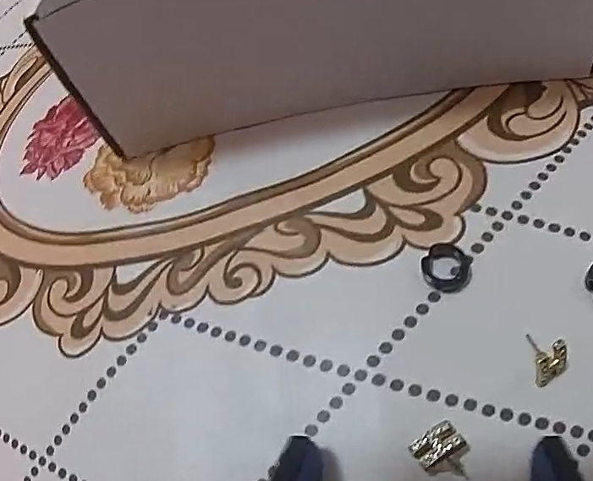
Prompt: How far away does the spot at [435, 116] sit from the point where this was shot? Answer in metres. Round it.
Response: Estimated at 0.16 metres.

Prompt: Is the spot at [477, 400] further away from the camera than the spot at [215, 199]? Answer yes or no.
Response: No.

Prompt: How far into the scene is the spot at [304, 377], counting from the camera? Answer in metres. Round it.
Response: About 0.13 metres from the camera.

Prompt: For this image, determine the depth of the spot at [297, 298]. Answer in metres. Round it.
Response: Its depth is about 0.14 metres.

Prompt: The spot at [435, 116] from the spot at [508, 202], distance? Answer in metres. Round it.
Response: 0.04 metres

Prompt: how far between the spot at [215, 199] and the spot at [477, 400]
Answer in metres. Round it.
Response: It's about 0.10 metres.

